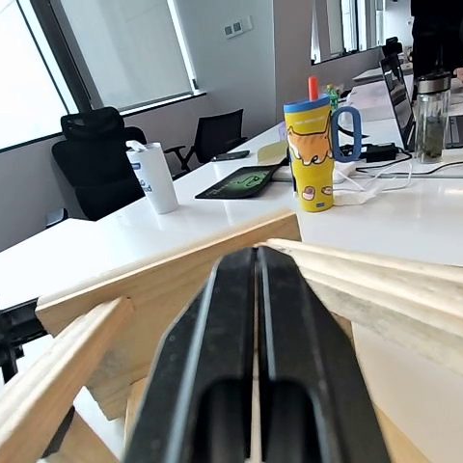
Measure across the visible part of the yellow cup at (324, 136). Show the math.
Real size: about 20.1 cm
Edges: (320, 99), (333, 204)
Size in the image = sqrt((333 - 320)^2 + (204 - 99)^2) = 106 px
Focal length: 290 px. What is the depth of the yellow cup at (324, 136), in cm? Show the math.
Distance from the camera = focal length * real size / size in the image = 290 * 20.1 / 106 = 55.0 cm
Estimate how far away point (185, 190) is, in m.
0.941
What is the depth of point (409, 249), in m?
0.425
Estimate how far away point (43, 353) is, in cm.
14.0
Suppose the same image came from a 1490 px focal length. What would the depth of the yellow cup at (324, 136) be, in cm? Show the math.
Distance from the camera = focal length * real size / size in the image = 1490 * 20.1 / 106 = 282.5 cm
